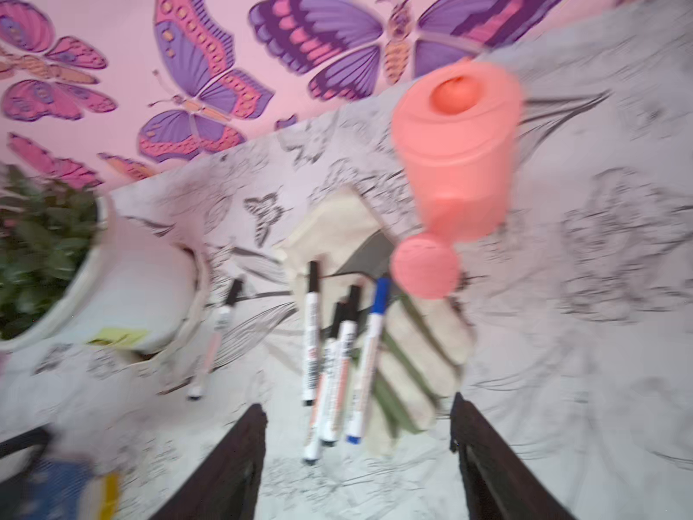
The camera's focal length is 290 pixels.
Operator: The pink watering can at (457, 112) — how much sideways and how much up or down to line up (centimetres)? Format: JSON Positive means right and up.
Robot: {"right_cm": 7.8, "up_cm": 7.7}
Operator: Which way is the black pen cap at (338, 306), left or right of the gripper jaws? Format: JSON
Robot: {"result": "left"}
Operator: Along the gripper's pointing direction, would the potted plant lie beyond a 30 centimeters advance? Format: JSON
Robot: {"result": false}
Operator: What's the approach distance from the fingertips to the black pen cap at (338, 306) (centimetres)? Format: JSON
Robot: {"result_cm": 18.4}
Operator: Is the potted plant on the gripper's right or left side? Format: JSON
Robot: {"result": "left"}
